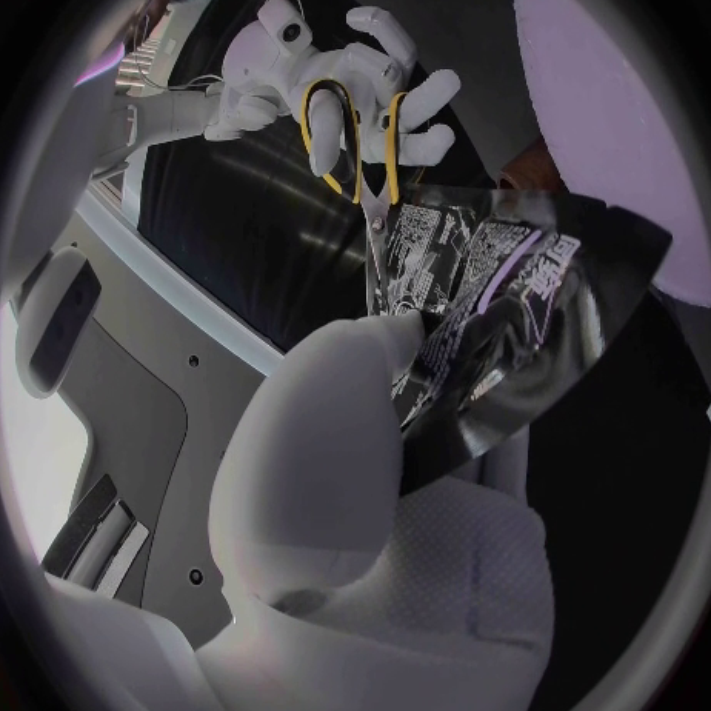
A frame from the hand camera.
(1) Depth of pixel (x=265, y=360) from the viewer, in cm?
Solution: about 158.2 cm
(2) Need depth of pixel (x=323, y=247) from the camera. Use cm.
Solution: about 120.1 cm
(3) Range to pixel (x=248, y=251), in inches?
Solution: about 48.7 in
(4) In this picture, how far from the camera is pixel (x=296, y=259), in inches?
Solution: about 49.5 in
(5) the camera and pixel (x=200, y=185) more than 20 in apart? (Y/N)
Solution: Y
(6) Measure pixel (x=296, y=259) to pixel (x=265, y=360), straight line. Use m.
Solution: about 0.703 m
